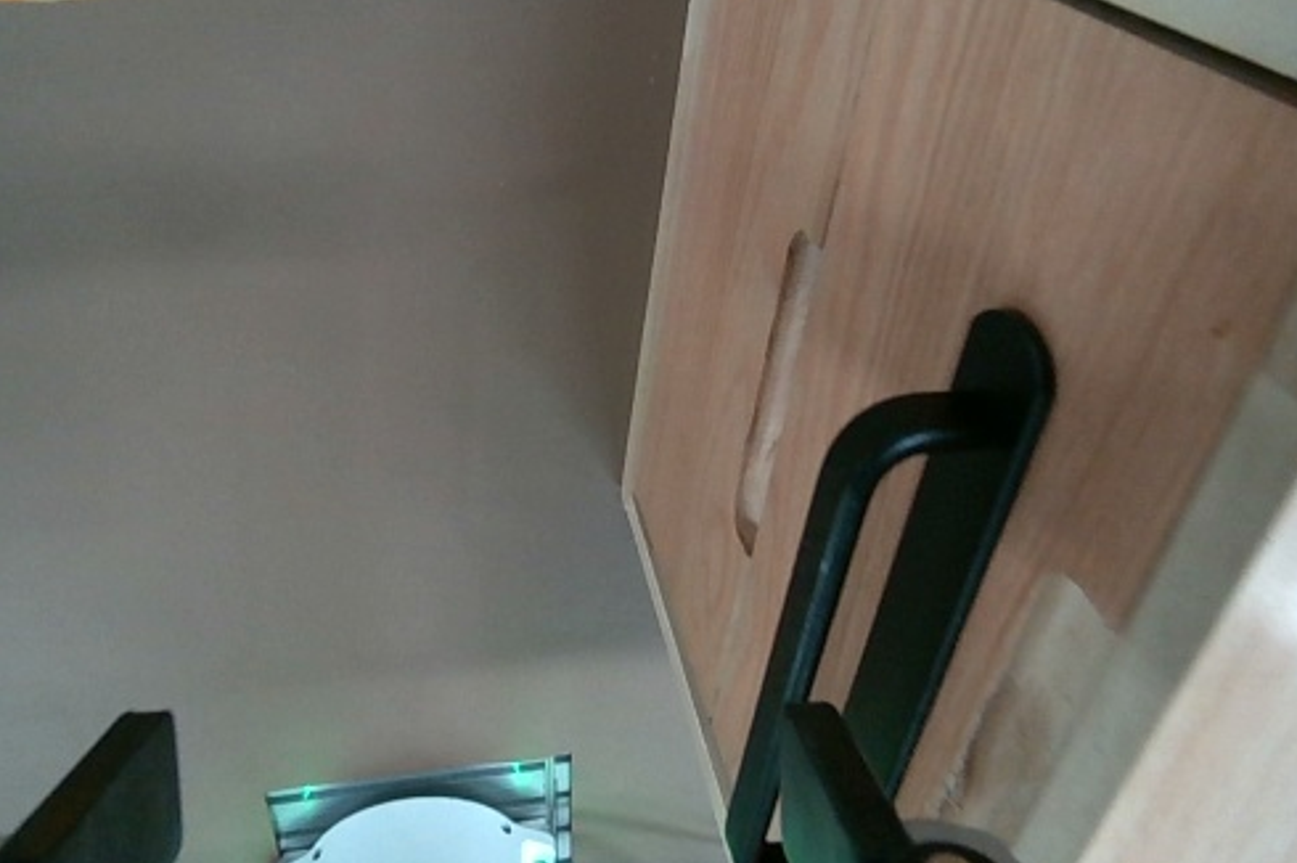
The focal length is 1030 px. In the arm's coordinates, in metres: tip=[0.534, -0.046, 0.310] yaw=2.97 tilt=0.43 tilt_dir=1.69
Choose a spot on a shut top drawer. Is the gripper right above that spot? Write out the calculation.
Shut top drawer: at (970, 334)
Where the gripper would land: (412, 67)
Gap right in the picture ≈ 0.113 m
Gap up in the picture ≈ 0.014 m, ignoring height (the point only appears below the landing spot because of the viewpoint)
Picture right, in the arm's axes = (cos(yaw), sin(yaw)) = (cos(2.97), sin(2.97)) = (-0.985, 0.171)
Picture up, in the arm's axes = (-sin(yaw), cos(yaw)) = (-0.171, -0.985)
Move = gap right × picture right + gap up × picture up = 0.113 × (-0.985, 0.171) + 0.014 × (-0.171, -0.985) = (-0.114, 0.006) m
Target = tip + move = (0.534, -0.046) + (-0.114, 0.006) = (0.420, -0.040) m
Distance to move = √((-0.114)² + 0.006²) = 0.114 m
Lined up (within 0.02 m)? 0.114 ≥ 0.02, so no
